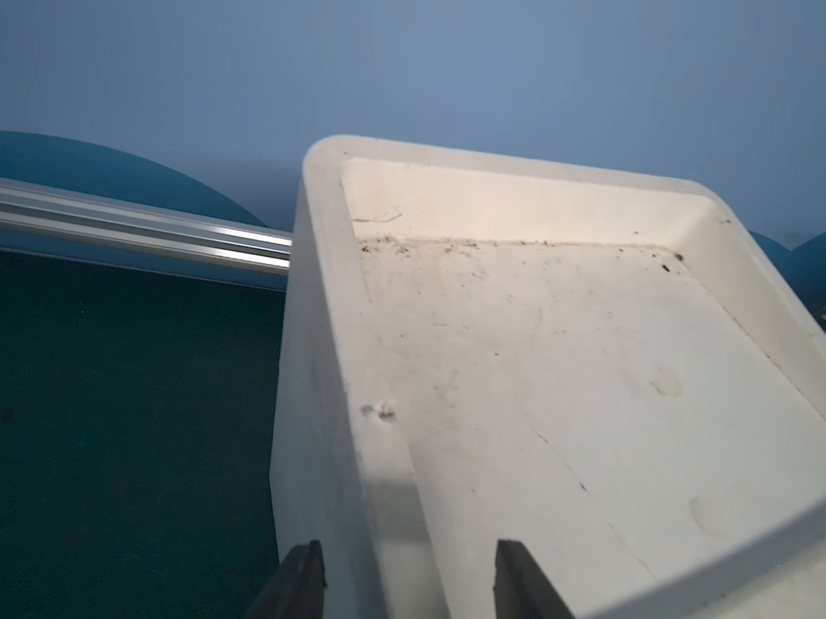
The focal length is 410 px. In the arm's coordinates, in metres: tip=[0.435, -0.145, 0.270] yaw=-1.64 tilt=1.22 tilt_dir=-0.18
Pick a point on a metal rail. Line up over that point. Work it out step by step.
Metal rail: at (140, 229)
Going straight down, the gripper lands at: (410, 543)
Offset right in the image: about -0.193 m
Offset up in the image: about 0.264 m
Image right, in the arm's axes = (cos(yaw), sin(yaw)) = (cos(-1.64), sin(-1.64)) = (-0.069, -0.998)
Image up, in the arm's axes = (-sin(yaw), cos(yaw)) = (0.998, -0.069)
Move = offset right * image right + offset up * image up = -0.193 * (-0.069, -0.998) + 0.264 * (0.998, -0.069) = (0.277, 0.174) m
Goal = tip + move = (0.435, -0.145) + (0.277, 0.174) = (0.712, 0.029) m
Length of the move = sqrt(0.277^2 + 0.174^2) = 0.327 m
Lined up before moving (within 0.02 m)? 0.327 >= 0.02, so no
